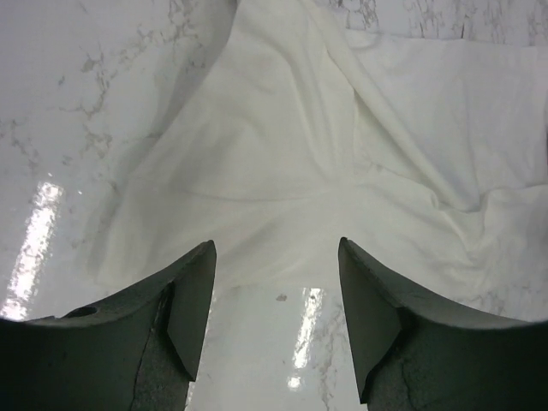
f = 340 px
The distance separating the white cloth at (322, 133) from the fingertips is 20.3 cm.
